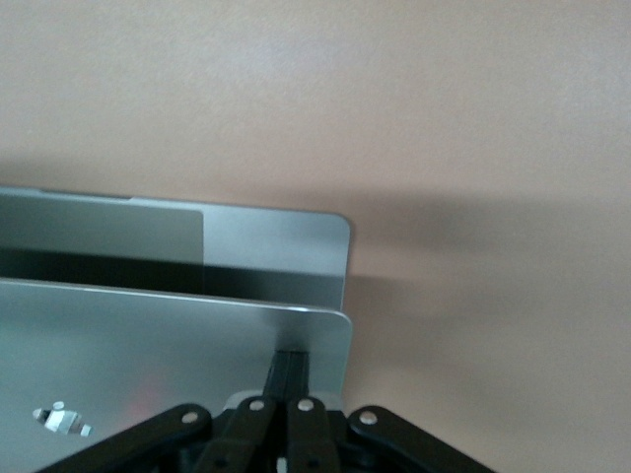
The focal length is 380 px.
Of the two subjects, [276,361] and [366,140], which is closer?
[276,361]

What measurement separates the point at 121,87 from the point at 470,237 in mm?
216

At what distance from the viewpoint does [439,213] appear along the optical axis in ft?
0.729

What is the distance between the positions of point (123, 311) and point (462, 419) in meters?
0.226

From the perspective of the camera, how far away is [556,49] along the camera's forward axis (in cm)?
19.8

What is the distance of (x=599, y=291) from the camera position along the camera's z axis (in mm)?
232

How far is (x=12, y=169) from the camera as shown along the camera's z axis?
0.222 meters

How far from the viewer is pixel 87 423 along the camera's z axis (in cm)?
18.8

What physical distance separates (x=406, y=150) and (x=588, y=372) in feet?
0.624

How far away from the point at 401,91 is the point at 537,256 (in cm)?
12.7

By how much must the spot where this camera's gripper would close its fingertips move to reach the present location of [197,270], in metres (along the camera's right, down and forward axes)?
(-0.061, -0.040, 0.064)

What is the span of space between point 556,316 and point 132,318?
24.1 centimetres

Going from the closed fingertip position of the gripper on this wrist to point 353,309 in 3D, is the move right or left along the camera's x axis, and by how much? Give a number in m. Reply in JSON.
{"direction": "right", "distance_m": 0.033}

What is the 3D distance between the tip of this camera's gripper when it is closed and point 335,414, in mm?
46

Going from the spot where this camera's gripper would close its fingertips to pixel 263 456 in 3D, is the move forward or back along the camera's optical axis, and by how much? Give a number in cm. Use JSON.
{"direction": "back", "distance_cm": 6.3}

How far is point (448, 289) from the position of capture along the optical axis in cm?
23.4

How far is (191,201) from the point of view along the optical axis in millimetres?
222

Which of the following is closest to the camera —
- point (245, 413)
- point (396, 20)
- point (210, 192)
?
point (245, 413)

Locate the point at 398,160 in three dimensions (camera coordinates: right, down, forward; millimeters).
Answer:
(46, -44, 215)

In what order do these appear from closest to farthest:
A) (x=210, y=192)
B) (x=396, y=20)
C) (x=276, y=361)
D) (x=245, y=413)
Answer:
(x=245, y=413) < (x=276, y=361) < (x=396, y=20) < (x=210, y=192)

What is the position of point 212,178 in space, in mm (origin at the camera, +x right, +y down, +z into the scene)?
(-61, -34, 221)

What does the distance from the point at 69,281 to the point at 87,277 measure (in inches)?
0.48

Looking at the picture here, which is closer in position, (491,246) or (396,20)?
(396,20)

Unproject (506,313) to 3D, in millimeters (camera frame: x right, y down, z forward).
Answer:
(118, 48, 238)

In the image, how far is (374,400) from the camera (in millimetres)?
257

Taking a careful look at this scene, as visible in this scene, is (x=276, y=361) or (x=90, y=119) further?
(x=90, y=119)

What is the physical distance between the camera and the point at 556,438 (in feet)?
0.856
